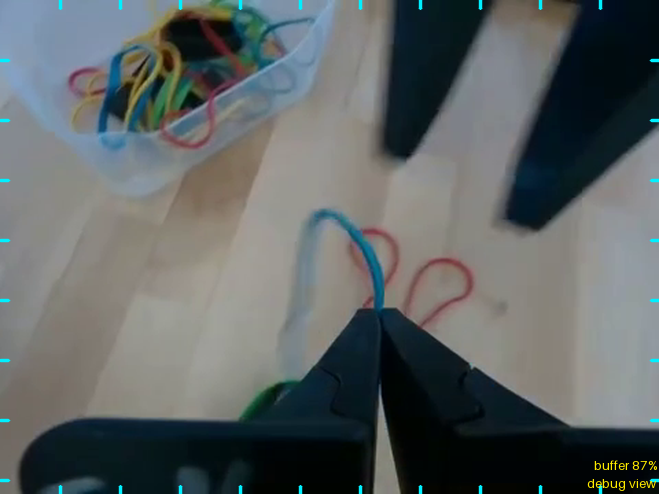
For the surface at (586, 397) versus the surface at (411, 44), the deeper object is the surface at (586, 397).
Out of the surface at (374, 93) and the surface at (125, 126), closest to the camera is the surface at (125, 126).
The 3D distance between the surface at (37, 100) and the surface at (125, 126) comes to 3 in.
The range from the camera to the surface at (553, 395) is 11 in.
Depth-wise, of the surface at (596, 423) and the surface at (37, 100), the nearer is the surface at (596, 423).
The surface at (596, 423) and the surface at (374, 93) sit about 11 in from each other.
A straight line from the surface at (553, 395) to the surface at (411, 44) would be 10 in long.
